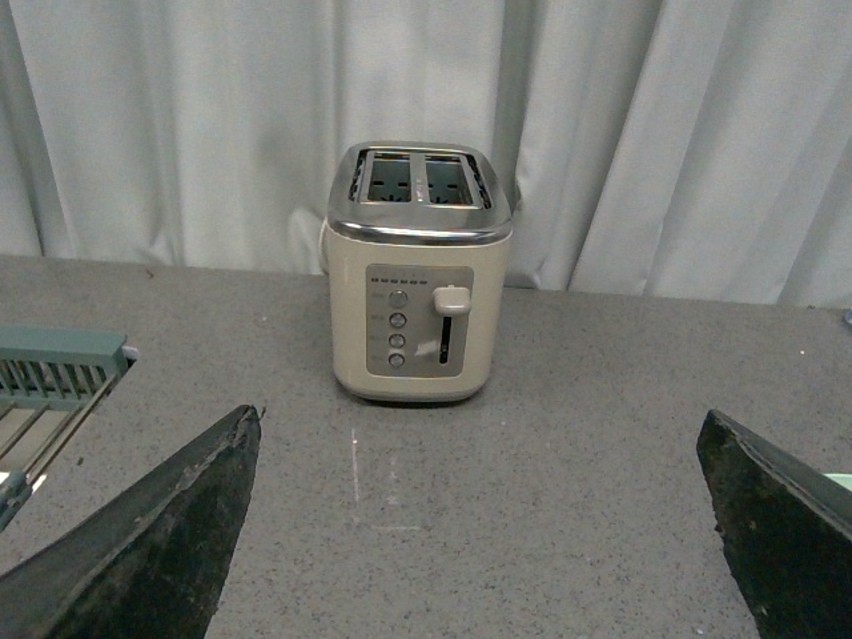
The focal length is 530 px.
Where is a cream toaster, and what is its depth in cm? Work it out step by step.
Pixel: (418, 222)
Edges: (329, 272), (503, 272)
Apparent size = 503 - 329 = 174 px
Actual size ≈ 14.1 cm
Depth = focal length · actual size / apparent size = 530 · 14.1 / 174 = 42.9 cm
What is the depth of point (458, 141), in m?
0.618
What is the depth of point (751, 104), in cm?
57.1
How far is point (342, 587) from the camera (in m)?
0.353
